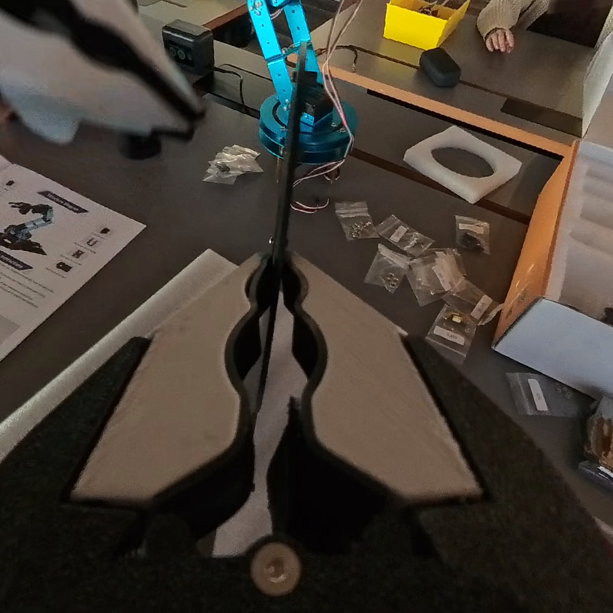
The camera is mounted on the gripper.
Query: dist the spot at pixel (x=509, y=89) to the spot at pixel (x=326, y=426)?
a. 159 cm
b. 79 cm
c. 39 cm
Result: a
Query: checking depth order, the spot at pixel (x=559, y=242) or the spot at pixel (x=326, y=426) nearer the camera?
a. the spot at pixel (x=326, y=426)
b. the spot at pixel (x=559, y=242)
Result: a
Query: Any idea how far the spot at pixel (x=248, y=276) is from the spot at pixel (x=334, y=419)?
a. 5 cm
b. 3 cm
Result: a
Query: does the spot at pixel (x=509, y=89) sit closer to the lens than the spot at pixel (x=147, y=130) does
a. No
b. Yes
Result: a
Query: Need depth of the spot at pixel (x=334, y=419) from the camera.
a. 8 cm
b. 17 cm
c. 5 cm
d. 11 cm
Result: a
